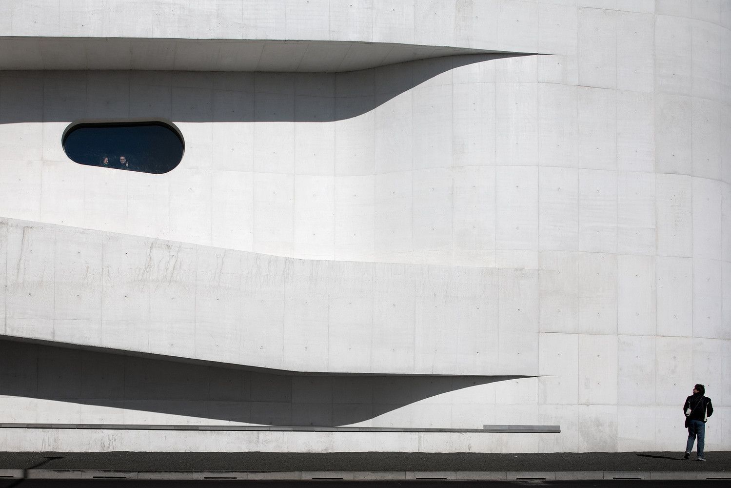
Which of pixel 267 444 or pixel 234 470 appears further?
pixel 267 444

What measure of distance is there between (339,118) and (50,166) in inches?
252

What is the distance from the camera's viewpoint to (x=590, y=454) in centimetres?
1791

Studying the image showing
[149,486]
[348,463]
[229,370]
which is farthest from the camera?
[229,370]

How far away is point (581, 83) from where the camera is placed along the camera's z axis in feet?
62.9

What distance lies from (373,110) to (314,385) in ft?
20.5

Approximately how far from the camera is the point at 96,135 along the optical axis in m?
20.0

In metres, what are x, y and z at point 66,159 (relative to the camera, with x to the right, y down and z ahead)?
(-6.50, -1.83, 19.30)

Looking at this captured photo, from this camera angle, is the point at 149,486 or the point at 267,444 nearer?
the point at 149,486

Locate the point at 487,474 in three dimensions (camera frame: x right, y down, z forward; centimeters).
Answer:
(202, 381, 1470)

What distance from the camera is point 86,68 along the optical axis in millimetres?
19594

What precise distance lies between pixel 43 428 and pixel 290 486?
22.2ft

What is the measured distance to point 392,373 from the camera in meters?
18.0

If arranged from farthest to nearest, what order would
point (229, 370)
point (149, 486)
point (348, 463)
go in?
point (229, 370)
point (348, 463)
point (149, 486)

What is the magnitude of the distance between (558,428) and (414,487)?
6.06m

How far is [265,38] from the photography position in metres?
18.1

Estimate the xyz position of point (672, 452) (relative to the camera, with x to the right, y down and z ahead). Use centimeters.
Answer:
(644, 437, 1862)

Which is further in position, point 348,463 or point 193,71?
point 193,71

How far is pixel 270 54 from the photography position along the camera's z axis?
1914 cm

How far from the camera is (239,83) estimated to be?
66.2ft

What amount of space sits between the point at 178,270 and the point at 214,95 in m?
4.73

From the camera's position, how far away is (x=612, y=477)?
1487cm

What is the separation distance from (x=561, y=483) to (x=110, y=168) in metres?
11.6
